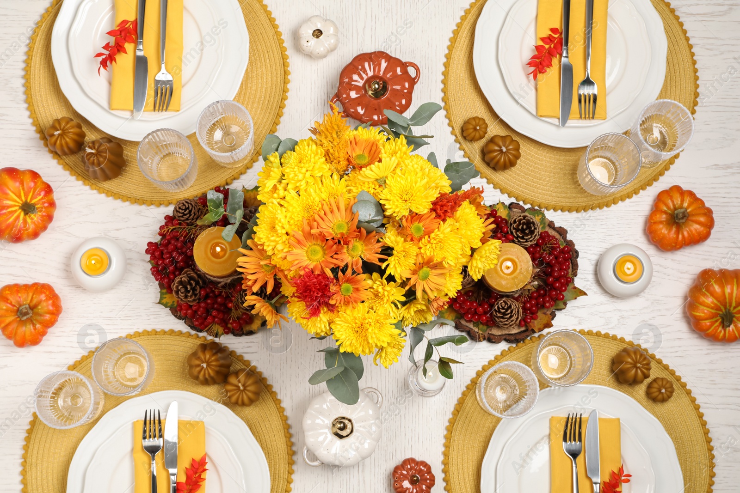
4.3 centimeters of clearance, enough for the drinking glass at pixel <67, 400>? Return a boolean. Answer: false
How long is the orange chrysanthemum at pixel <311, 251>, as best you can tell, in cm? Answer: roughly 6.0 centimeters
With the gripper opened to 6 centimeters, will the orange pumpkin at pixel <679, 219> fit between the fingers? Return a boolean. Answer: false
how wide would u say the tealight candle at pixel <625, 270> is
Use cm. Answer: roughly 8.1 centimeters
